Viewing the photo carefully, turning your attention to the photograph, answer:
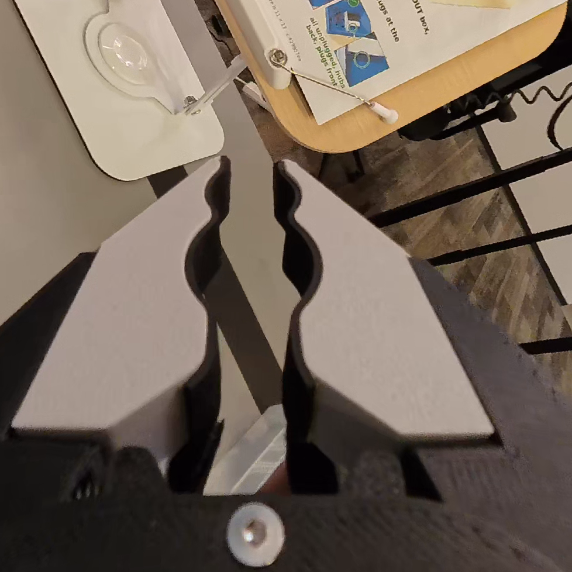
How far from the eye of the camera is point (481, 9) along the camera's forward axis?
31.1cm

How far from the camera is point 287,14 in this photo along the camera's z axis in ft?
0.943

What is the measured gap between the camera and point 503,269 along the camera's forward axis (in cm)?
369.6

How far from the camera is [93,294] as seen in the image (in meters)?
0.084

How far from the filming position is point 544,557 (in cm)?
5.9

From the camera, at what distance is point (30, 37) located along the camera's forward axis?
341 millimetres

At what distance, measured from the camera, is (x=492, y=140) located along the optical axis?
13.495ft

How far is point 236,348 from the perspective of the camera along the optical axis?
1.462 ft

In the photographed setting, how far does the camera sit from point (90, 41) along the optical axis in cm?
37.4
